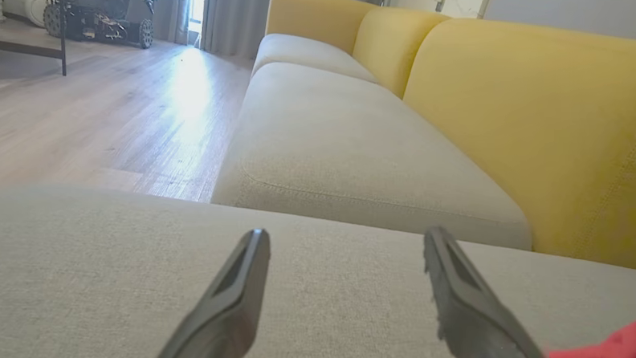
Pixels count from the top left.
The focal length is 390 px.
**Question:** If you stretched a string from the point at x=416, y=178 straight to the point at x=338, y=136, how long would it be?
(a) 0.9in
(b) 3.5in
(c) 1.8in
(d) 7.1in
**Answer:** d

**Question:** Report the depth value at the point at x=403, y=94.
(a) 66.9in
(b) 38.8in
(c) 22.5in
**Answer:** a

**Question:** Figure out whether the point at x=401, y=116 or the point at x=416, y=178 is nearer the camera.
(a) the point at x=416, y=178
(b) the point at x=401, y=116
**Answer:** a

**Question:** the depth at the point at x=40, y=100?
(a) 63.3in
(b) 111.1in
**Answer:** a

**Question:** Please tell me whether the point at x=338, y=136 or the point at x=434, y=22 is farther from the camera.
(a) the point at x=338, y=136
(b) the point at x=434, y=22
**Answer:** b

